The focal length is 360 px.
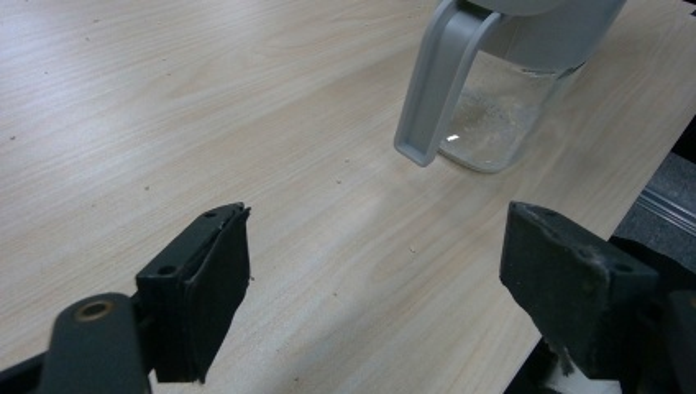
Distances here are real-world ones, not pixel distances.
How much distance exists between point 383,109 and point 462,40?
0.103m

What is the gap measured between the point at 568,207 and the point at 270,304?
0.166 metres

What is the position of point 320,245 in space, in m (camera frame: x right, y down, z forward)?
(-0.013, 0.023, 0.168)

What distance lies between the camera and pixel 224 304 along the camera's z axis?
81 mm

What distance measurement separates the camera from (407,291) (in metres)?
0.157

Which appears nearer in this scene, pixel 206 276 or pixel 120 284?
pixel 206 276

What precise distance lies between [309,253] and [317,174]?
0.161 ft

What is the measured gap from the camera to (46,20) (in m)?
0.270

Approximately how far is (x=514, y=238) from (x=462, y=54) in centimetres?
7.9

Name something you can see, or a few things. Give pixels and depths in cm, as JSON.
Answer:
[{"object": "jug", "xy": [493, 91], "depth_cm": 20.2}]

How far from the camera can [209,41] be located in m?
0.271

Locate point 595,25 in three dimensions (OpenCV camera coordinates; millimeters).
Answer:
(102, -71, 145)

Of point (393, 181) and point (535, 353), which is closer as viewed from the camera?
point (535, 353)

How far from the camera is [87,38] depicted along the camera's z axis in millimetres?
260

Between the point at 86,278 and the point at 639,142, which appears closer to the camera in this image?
the point at 86,278

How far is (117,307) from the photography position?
0.064 metres

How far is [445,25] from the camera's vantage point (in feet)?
0.455

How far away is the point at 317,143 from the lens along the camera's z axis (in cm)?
21.0
